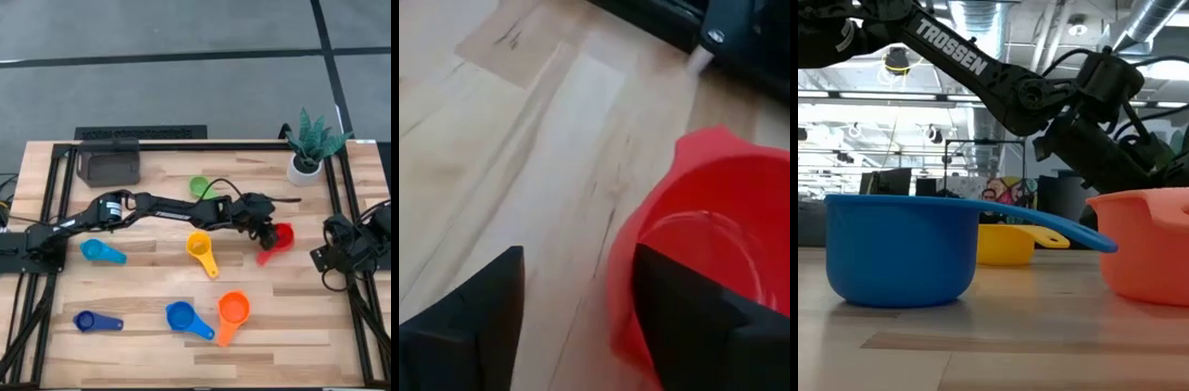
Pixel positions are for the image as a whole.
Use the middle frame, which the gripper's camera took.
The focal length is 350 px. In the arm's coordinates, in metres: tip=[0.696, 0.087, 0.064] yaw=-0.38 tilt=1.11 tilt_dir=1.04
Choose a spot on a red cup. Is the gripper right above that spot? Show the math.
Red cup: at (736, 250)
Going straight down, the gripper lands at: (551, 297)
Gap right in the picture: about 0.076 m
Gap up in the picture: about 0.023 m
Picture right, in the arm's axes = (cos(yaw), sin(yaw)) = (cos(-0.38), sin(-0.38)) = (0.929, -0.371)
Picture up, in the arm's axes = (-sin(yaw), cos(yaw)) = (0.371, 0.929)
Move = gap right * picture right + gap up * picture up = 0.076 * (0.929, -0.371) + 0.023 * (0.371, 0.929) = (0.079, -0.007) m
Goal = tip + move = (0.696, 0.087) + (0.079, -0.007) = (0.775, 0.080) m
Distance to move = sqrt(0.079^2 + (-0.007)^2) = 0.079 m
Lined up (within 0.02 m)? 0.079 >= 0.02, so no
